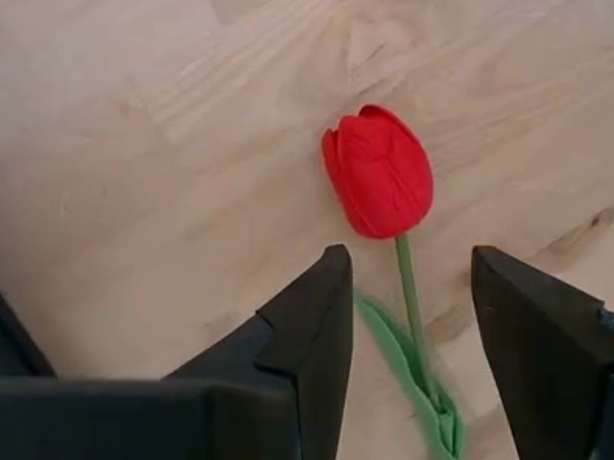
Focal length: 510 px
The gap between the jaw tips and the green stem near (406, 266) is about 0.095 m.
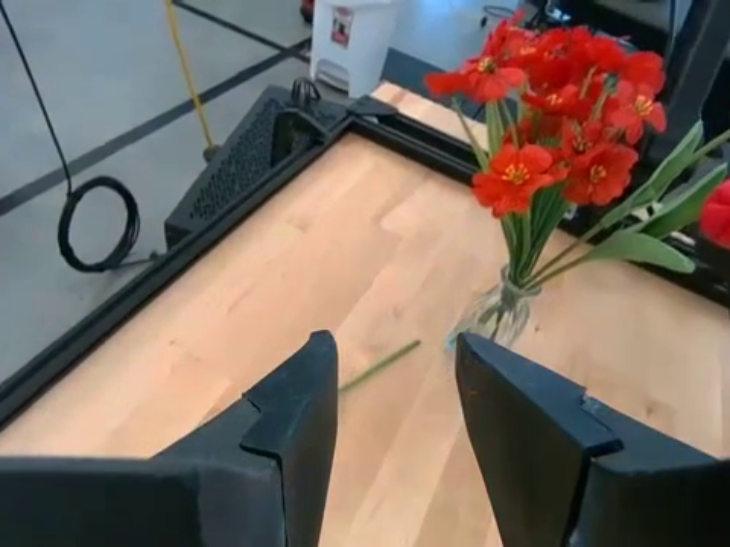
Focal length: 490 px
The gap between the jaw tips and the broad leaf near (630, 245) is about 0.247 m.
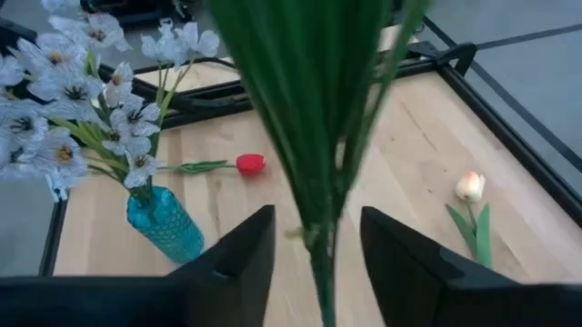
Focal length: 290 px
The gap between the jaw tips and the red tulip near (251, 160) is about 0.361 m.
